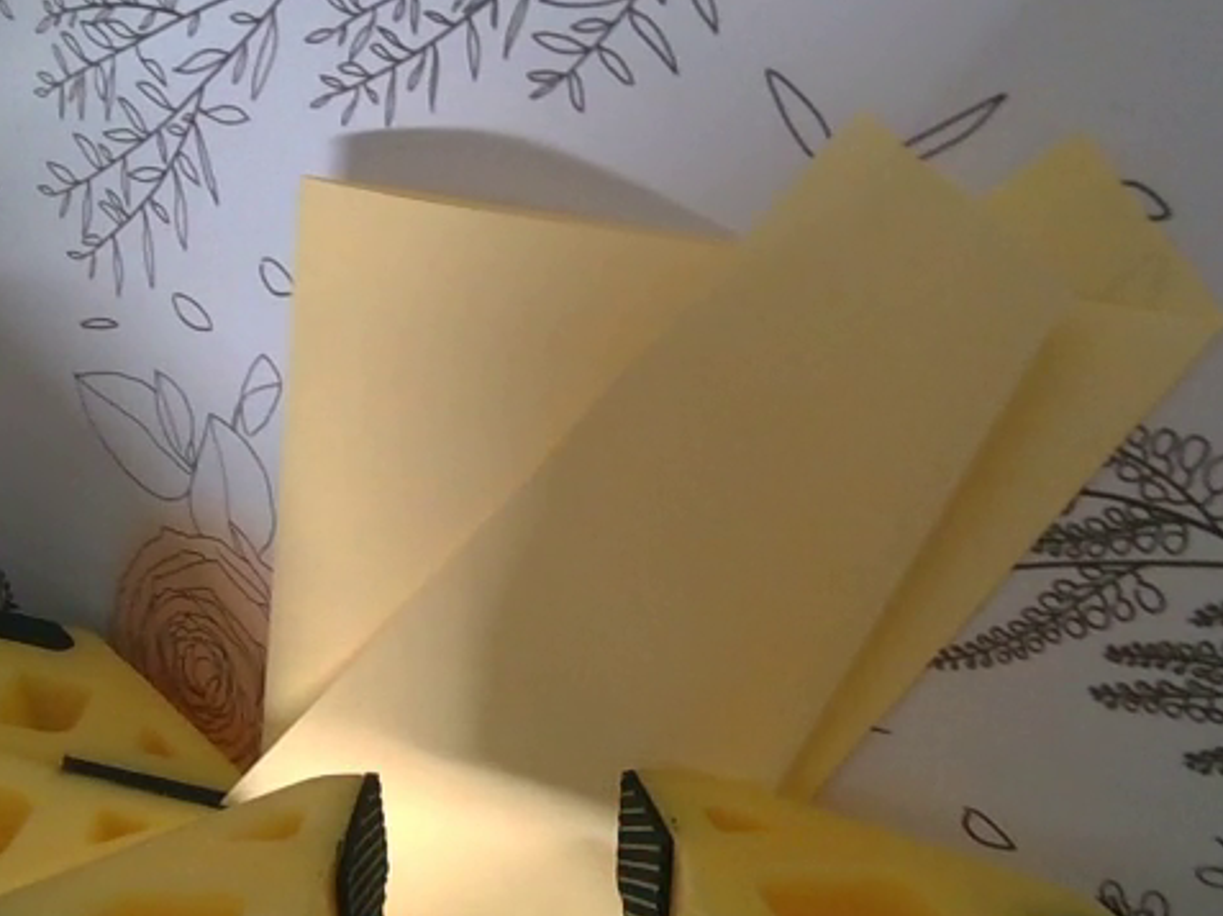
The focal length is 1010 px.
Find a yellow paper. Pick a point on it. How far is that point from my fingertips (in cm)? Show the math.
Where the fingertips would meet: pixel (504, 817), depth ≈ 9.3 cm
Yellow paper: pixel (665, 604), depth ≈ 9.2 cm
Forward = object depth - fingertip depth = 9.2 - 9.3 = -0.1 cm
Right of the fingertips ≈ 1.5 cm
Down from the fingertips ≈ -2.0 cm
Straight-line distance = √(forward² + right² + down²) = √((-0.1)² + 1.5² + (-2.0)²) = 2.5 cm
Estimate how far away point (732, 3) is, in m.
0.08
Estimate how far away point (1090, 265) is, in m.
0.07
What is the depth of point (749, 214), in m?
0.08
